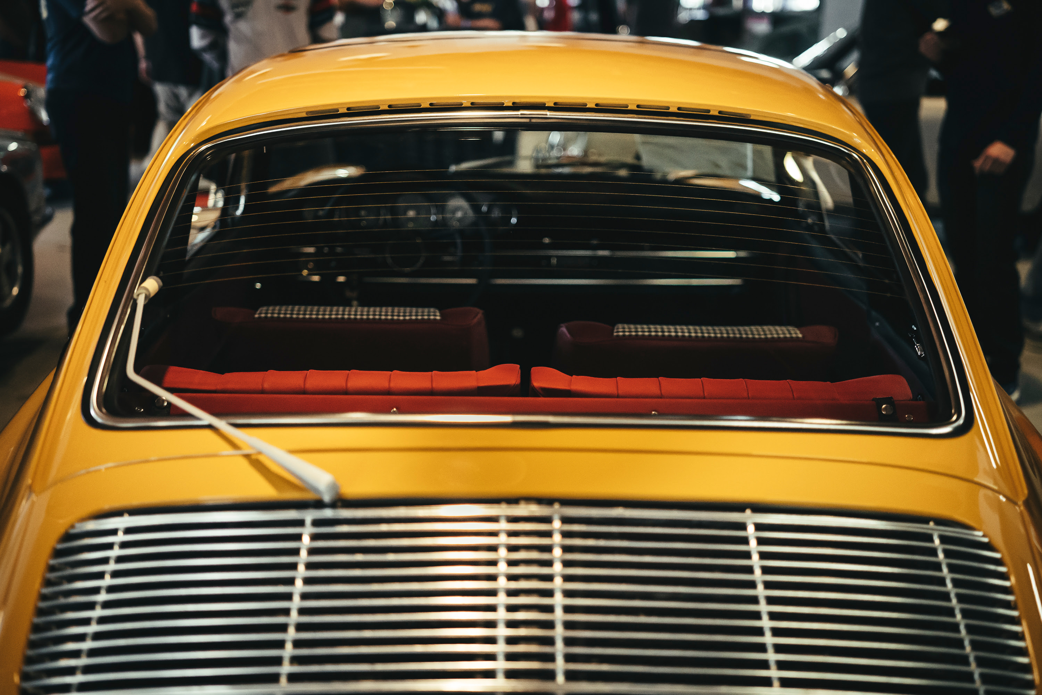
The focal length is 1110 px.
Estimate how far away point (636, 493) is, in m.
1.11
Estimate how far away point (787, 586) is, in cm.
107.6
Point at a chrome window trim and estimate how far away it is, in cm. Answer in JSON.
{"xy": [560, 421], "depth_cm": 116.9}
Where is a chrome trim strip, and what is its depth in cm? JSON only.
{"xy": [492, 646], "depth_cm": 103.2}
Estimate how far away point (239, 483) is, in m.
1.11
